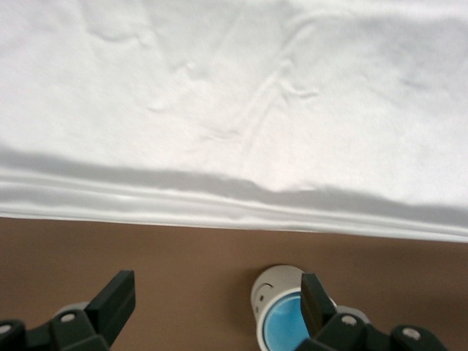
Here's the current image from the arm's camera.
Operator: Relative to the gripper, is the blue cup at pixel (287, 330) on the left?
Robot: No.
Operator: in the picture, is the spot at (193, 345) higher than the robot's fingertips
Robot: No.
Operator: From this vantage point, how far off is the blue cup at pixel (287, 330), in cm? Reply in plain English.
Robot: The depth of the blue cup at pixel (287, 330) is 29.9 centimeters.
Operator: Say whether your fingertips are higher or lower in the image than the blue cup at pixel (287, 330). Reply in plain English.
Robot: In the image, the fingertips appear higher than the blue cup at pixel (287, 330).
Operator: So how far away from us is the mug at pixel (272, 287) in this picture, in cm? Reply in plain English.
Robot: The mug at pixel (272, 287) lies at roughly 33.2 centimeters from the camera.
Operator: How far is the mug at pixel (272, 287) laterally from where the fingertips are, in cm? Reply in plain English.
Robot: Measured sideways from the fingers, the position of the mug at pixel (272, 287) is 5.2 centimeters to the right.
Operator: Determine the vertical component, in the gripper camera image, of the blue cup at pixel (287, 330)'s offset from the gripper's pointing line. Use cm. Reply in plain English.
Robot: Relative to where the jaws point in the wrist view, the blue cup at pixel (287, 330) is 11.1 centimeters down.
